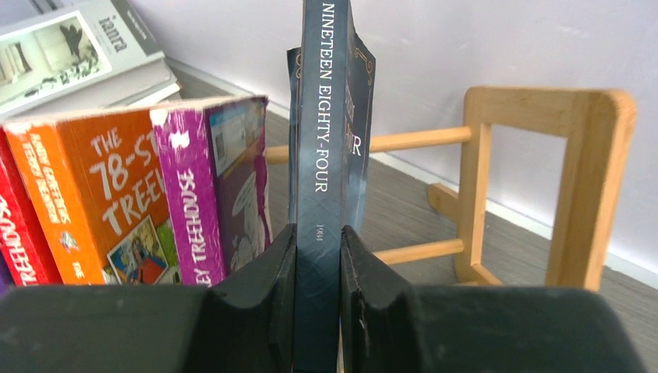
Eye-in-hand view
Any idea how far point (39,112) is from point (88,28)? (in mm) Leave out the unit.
130
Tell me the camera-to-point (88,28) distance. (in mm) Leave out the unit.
410
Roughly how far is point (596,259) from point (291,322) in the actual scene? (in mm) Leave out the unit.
199
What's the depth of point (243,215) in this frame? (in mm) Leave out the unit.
206
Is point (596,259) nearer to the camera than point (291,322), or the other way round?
point (291,322)
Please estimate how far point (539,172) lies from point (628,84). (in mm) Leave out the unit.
126
